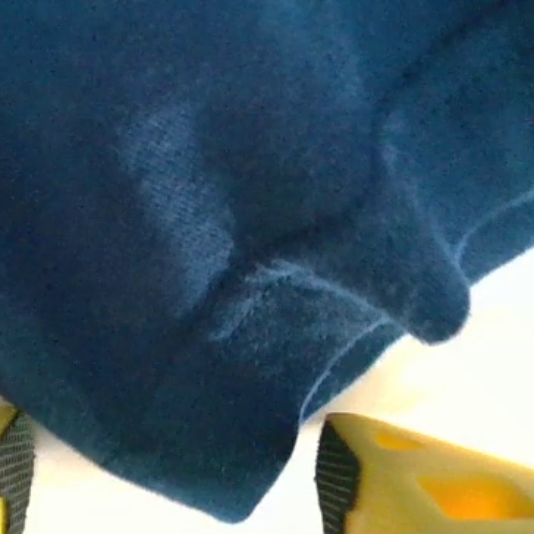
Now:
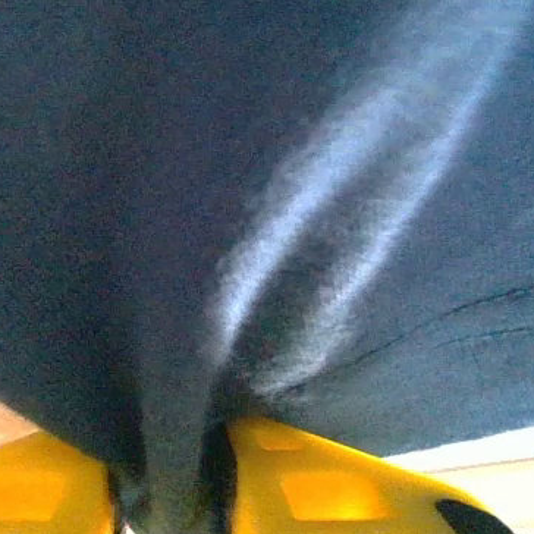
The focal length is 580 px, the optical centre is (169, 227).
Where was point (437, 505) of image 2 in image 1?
on the gripper
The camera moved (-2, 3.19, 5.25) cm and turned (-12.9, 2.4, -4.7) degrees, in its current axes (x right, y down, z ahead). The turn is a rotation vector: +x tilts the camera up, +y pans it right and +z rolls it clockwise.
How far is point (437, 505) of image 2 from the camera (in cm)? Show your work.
Same point in image 1: it moves with the camera, so can't triangulate
Estimated depth ≈ 6.3 cm
